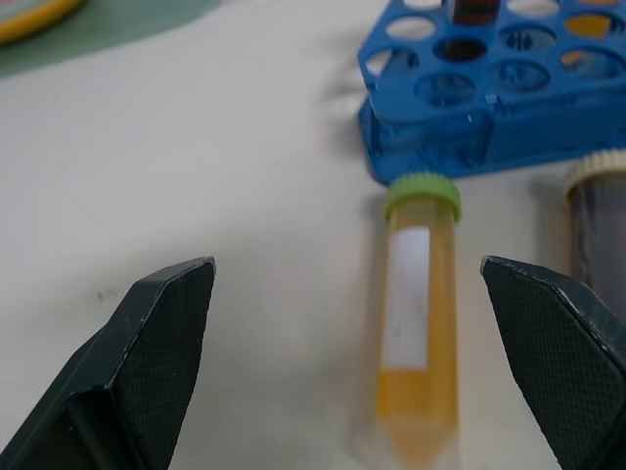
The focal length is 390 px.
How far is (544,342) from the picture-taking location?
0.243 ft

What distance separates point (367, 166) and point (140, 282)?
16.1 centimetres

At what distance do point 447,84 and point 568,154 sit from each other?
0.244 ft

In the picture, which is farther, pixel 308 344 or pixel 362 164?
pixel 362 164

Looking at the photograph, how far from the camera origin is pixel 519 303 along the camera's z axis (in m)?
0.083

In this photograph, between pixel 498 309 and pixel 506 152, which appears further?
pixel 506 152

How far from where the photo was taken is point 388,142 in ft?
0.700

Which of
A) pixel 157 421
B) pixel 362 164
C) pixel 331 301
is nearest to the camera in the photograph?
pixel 157 421

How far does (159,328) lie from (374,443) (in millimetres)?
100

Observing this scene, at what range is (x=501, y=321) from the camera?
9.3 centimetres

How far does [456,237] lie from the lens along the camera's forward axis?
182 millimetres

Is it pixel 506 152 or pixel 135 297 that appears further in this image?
pixel 506 152

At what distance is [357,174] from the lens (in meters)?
0.213

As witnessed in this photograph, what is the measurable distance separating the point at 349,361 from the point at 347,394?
12 mm

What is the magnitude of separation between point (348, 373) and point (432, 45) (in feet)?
0.556

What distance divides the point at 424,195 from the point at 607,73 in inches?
4.18

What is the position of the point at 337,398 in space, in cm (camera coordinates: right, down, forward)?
(1.0, 6.1, 14.6)

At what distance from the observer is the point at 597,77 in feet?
0.577

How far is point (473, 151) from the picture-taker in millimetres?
196

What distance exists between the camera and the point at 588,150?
7.76 inches

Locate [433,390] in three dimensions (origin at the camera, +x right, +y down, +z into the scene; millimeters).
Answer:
(38, 49, 122)

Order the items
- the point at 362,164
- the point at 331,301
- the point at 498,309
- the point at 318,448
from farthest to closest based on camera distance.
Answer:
1. the point at 362,164
2. the point at 331,301
3. the point at 318,448
4. the point at 498,309

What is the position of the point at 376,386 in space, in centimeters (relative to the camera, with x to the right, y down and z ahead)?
(2.4, 5.8, 14.8)
